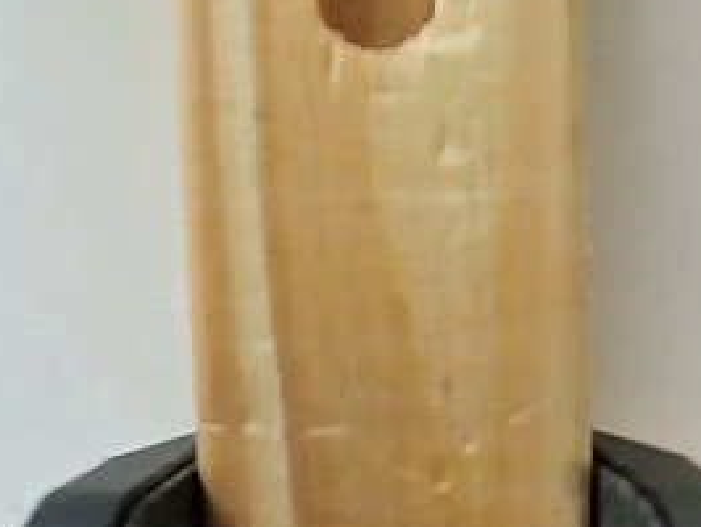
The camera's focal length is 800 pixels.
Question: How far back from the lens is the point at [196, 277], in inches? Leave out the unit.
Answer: 3.2

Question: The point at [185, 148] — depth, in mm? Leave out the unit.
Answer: 83

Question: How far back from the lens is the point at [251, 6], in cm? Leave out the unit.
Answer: 8.2

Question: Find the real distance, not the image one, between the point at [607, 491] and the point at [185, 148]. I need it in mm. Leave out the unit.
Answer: 53

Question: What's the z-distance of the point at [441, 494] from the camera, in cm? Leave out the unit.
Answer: 7.6

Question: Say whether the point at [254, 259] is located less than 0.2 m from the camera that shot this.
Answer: yes

